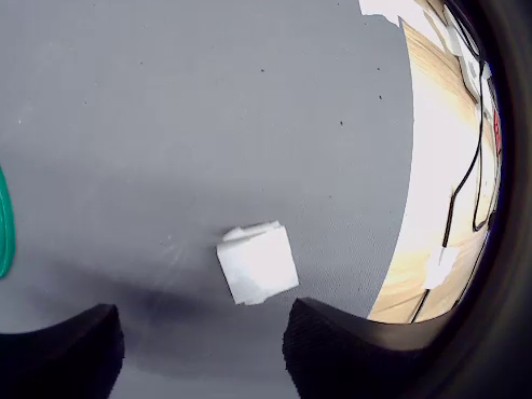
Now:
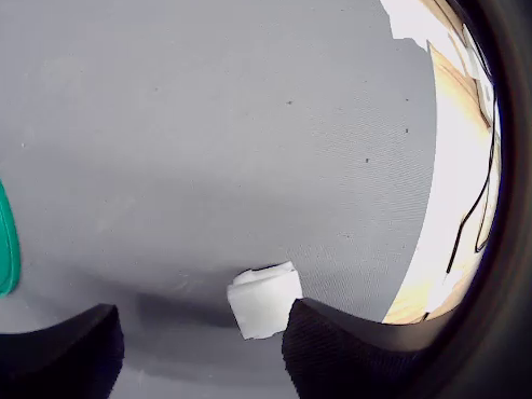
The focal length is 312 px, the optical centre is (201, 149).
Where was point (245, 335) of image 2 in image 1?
[236, 299]
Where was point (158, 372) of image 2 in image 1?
[153, 352]
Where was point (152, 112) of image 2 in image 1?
[140, 84]
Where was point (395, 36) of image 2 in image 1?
[364, 12]
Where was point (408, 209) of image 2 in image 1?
[390, 172]
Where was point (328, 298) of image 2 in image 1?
[319, 261]
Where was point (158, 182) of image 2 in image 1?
[146, 146]
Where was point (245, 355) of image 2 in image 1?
[241, 327]
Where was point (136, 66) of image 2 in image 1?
[125, 45]
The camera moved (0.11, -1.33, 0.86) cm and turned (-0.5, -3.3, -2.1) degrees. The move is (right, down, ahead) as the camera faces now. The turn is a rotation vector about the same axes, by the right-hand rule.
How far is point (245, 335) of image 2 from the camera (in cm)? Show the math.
Same point in image 1: (236, 299)
Lens distortion: too large to triangulate
Estimated depth ≈ 8.7 cm
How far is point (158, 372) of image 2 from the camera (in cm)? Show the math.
Same point in image 1: (153, 352)
Lens distortion: too large to triangulate
Estimated depth ≈ 9.8 cm
